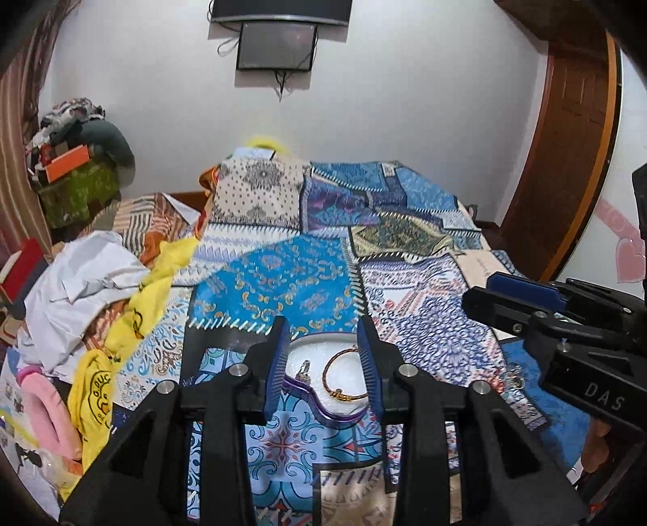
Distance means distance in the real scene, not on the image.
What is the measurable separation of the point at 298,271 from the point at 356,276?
0.284 feet

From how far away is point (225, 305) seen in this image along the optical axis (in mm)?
280

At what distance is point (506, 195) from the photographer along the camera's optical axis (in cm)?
180.7

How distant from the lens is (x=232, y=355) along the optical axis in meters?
0.238

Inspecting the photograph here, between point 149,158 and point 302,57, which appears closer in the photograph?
point 302,57

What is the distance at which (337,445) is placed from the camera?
0.183 m

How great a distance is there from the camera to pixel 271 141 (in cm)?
131.7

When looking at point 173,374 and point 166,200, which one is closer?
point 173,374

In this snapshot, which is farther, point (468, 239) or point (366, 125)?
point (366, 125)

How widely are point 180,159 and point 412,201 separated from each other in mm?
1343

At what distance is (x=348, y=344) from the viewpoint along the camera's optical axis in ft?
0.821

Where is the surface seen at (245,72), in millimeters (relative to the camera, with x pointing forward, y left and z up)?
(1019, 433, 1028)

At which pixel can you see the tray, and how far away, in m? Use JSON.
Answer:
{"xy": [311, 399], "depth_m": 0.199}

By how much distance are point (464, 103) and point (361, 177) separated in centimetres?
125.2

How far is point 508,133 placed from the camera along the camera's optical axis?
1424 mm

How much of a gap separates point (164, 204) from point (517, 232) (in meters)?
2.442

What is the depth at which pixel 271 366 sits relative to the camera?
0.082 m

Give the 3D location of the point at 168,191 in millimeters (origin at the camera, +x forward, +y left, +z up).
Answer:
(1351, 1024, 457)
